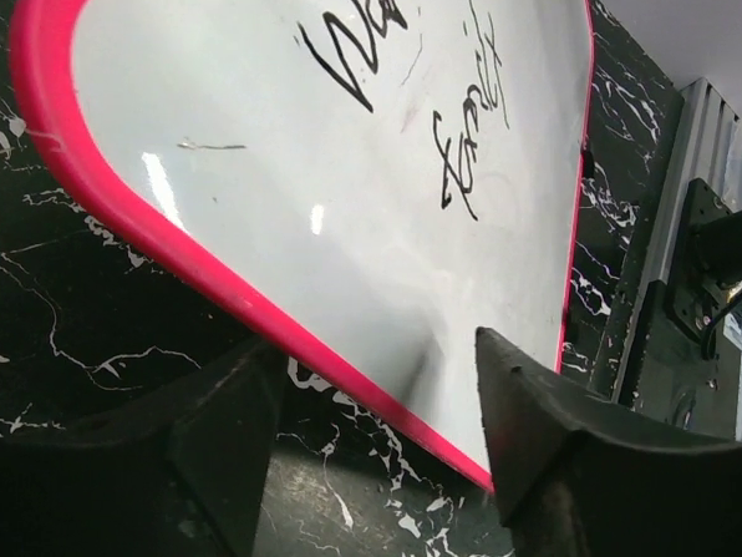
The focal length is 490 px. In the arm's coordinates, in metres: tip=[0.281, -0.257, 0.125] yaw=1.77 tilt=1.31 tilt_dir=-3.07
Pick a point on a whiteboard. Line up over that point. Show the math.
Whiteboard: pixel (341, 151)
Spot straight below the gripper: (377, 340)
Offset right in the picture ≈ -0.031 m
Offset up in the picture ≈ 0.033 m
Picture right, in the arm's axes = (cos(yaw), sin(yaw)) = (cos(1.77), sin(1.77)) = (-0.198, 0.980)
Picture up, in the arm's axes = (-sin(yaw), cos(yaw)) = (-0.980, -0.198)
Move = offset right × picture right + offset up × picture up = -0.031 × (-0.198, 0.980) + 0.033 × (-0.980, -0.198) = (-0.026, -0.037) m
New position = tip + move = (0.281, -0.257) + (-0.026, -0.037) = (0.255, -0.294) m
Length of the move = √((-0.026)² + (-0.037)²) = 0.045 m
Lined up already (within 0.02 m)? 0.045 ≥ 0.02, so no
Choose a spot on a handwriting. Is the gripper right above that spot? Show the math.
Handwriting: pixel (380, 11)
Spot straight below the gripper: (377, 340)
Offset right in the picture ≈ -0.025 m
Offset up in the picture ≈ 0.078 m
Picture right, in the arm's axes = (cos(yaw), sin(yaw)) = (cos(1.77), sin(1.77)) = (-0.198, 0.980)
Picture up, in the arm's axes = (-sin(yaw), cos(yaw)) = (-0.980, -0.198)
Move = offset right × picture right + offset up × picture up = -0.025 × (-0.198, 0.980) + 0.078 × (-0.980, -0.198) = (-0.071, -0.040) m
New position = tip + move = (0.281, -0.257) + (-0.071, -0.040) = (0.210, -0.297) m
Length of the move = √((-0.071)² + (-0.040)²) = 0.081 m
Lined up (within 0.02 m)? 0.081 ≥ 0.02, so no
